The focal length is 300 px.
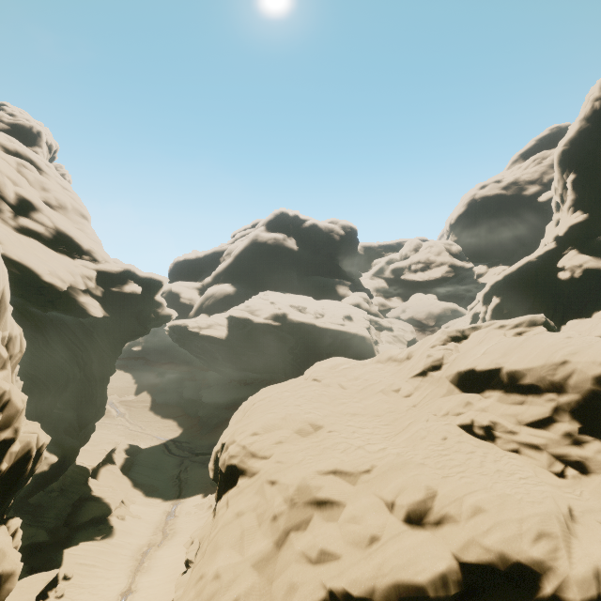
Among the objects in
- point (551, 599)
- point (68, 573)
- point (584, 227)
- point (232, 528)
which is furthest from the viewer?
point (584, 227)

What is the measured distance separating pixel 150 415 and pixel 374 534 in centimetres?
5050

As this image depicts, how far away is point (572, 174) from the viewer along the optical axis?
1554 inches

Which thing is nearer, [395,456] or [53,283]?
[395,456]

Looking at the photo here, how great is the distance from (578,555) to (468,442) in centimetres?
459

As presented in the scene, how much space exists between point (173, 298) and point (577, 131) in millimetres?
80686

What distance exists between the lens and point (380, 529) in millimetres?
9523

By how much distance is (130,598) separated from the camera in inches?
638

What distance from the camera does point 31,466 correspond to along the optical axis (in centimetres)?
1200

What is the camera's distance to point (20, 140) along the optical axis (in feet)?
153

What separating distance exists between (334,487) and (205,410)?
142 feet

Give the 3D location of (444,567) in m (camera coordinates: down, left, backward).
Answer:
(7.34, -3.96, -8.26)

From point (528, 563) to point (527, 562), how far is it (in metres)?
0.04

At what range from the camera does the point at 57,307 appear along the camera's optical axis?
24.0m

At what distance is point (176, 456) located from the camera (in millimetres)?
40031

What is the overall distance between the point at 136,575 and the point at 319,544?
16.6 metres

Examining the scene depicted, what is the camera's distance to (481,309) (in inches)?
1850

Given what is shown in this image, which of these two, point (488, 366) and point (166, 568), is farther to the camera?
point (166, 568)

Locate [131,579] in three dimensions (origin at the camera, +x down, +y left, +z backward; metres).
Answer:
(16.66, 10.05, -17.92)

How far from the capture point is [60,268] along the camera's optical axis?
24.8 metres

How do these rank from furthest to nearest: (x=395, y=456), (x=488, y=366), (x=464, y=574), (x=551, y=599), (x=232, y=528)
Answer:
(x=488, y=366)
(x=395, y=456)
(x=232, y=528)
(x=464, y=574)
(x=551, y=599)

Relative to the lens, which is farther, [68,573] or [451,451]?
[68,573]

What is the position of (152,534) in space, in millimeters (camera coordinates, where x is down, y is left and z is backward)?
(18542, 11705, -23781)
